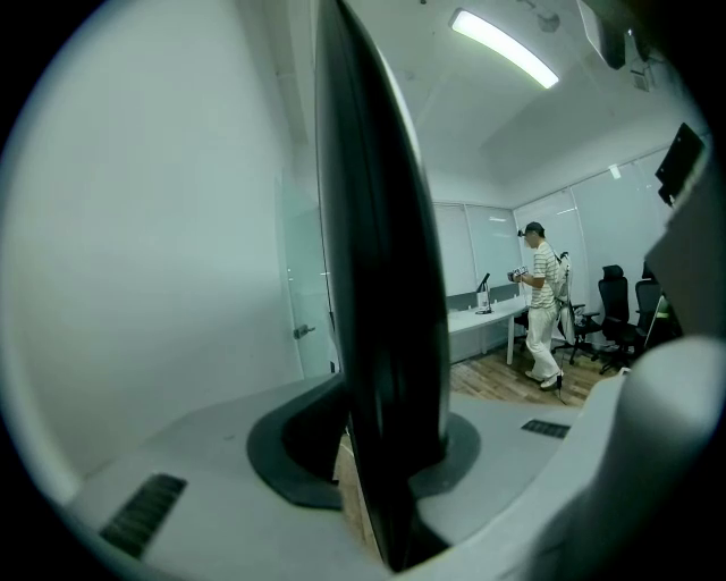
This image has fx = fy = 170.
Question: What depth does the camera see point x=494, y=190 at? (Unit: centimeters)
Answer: 219.2 centimeters

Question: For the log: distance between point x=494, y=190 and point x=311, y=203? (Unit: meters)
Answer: 2.881 meters

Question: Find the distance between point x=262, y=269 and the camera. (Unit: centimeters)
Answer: 88.6 centimeters

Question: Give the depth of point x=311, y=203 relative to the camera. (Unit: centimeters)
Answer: 176.7 centimeters

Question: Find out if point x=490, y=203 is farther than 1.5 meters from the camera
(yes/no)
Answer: yes

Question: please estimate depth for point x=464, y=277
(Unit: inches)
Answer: 85.0 inches

